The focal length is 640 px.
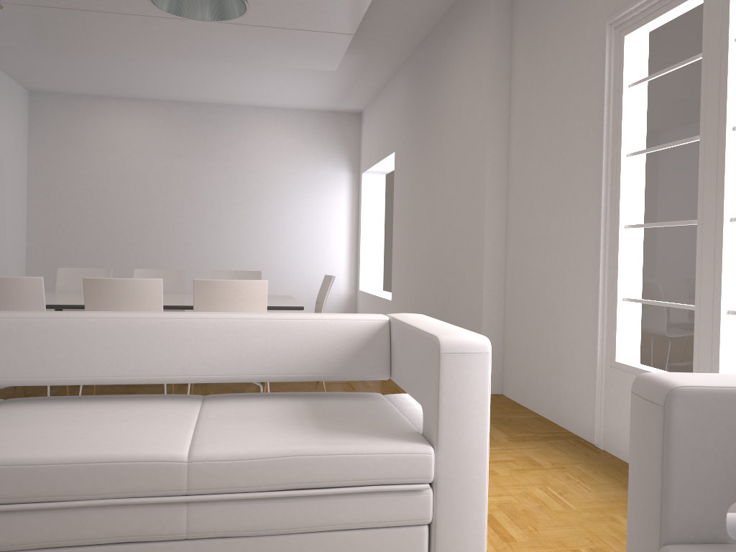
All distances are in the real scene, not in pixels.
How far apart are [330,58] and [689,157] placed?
4.91 metres

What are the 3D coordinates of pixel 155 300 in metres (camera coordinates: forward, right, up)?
(4.06, -1.35, -0.24)

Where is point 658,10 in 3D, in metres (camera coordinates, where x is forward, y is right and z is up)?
(3.31, 1.51, 1.31)

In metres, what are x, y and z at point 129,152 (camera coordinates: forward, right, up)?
(10.06, -3.77, 1.74)

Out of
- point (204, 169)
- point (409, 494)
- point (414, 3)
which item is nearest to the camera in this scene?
point (409, 494)

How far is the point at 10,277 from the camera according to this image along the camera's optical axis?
151 inches

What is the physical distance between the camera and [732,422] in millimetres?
1386

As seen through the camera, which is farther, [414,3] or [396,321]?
[414,3]

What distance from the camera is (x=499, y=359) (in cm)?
517

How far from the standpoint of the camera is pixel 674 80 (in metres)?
3.24

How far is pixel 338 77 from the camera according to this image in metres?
8.65

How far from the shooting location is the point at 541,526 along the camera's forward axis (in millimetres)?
2632

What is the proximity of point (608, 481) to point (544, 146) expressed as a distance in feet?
7.71

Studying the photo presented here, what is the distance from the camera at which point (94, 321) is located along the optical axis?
7.92 feet

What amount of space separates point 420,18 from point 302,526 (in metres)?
5.60

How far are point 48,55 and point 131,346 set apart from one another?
6965mm

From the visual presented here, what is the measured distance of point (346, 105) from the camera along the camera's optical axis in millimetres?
10226

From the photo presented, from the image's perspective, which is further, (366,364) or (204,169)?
(204,169)

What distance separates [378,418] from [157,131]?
896cm

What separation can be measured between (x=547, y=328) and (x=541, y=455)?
1.09 meters

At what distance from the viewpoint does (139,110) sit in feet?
33.1

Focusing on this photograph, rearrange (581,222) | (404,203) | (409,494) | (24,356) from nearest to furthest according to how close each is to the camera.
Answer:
(409,494), (24,356), (581,222), (404,203)
